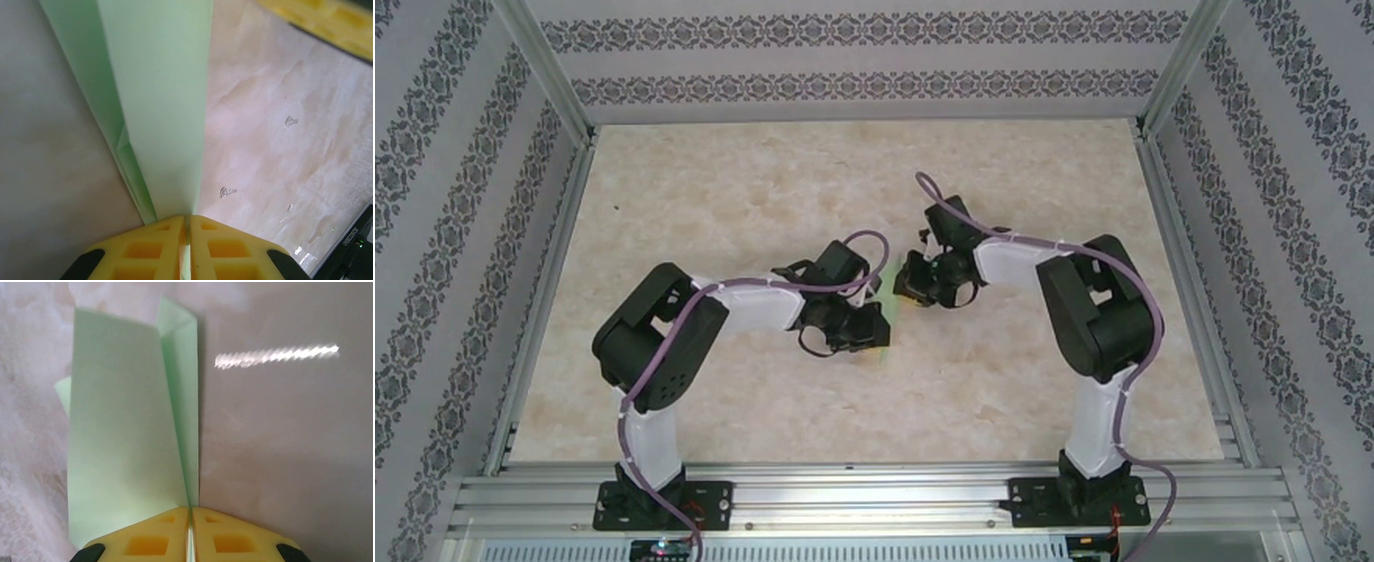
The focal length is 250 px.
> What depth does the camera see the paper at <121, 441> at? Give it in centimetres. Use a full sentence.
The estimated depth of the paper at <121, 441> from the camera is 8.7 cm.
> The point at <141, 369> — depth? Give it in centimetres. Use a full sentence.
The depth of the point at <141, 369> is 7.5 cm.
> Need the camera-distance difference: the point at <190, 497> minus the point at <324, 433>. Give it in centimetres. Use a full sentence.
Measured from the camera, the point at <190, 497> sits behind the point at <324, 433> by 3.3 cm.
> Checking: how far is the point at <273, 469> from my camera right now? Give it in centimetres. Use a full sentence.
The point at <273, 469> sits 6.8 cm from the camera.
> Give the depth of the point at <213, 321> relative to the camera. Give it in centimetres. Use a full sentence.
The point at <213, 321> sits 6.5 cm from the camera.
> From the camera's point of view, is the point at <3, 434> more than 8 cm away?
yep
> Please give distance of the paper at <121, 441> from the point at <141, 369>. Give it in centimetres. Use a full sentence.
The paper at <121, 441> and the point at <141, 369> are 2.7 cm apart.
